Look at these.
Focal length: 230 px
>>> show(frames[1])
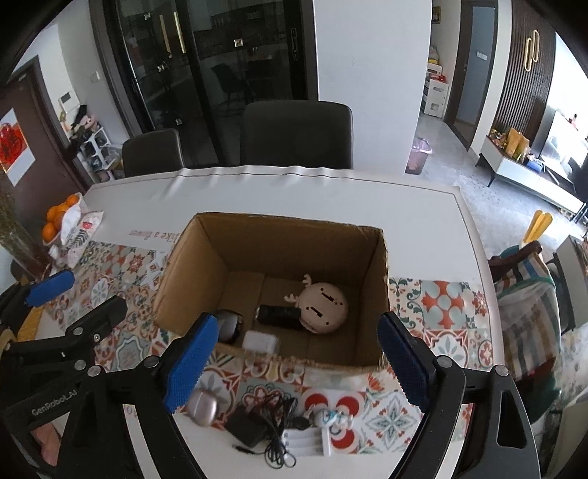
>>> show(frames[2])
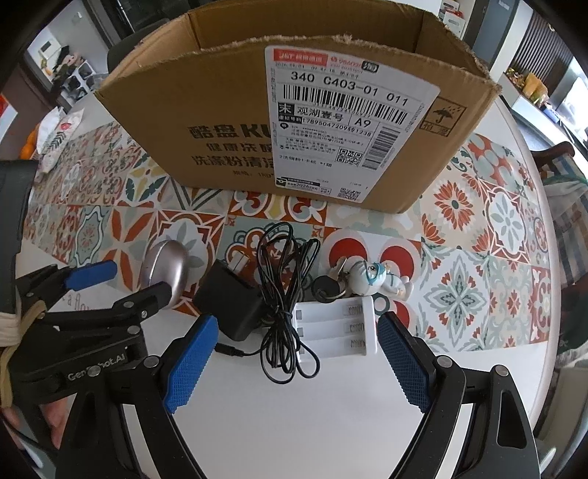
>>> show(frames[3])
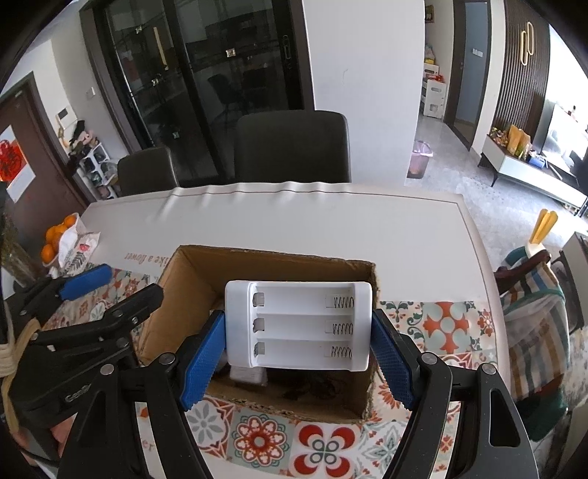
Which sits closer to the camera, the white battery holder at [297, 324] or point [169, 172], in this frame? The white battery holder at [297, 324]
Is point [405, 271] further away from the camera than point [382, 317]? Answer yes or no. Yes
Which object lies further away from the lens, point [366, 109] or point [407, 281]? Point [366, 109]
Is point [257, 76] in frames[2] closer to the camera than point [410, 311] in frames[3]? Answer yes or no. Yes
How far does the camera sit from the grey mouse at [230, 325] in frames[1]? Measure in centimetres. Around 29.6cm
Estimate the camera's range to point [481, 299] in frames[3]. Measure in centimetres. Around 30.4cm
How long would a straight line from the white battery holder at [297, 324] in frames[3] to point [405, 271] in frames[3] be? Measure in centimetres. Around 31.7cm
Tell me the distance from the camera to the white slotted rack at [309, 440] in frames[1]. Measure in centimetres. Around 22.7cm
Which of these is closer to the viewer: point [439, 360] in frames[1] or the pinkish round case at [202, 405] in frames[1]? Point [439, 360] in frames[1]
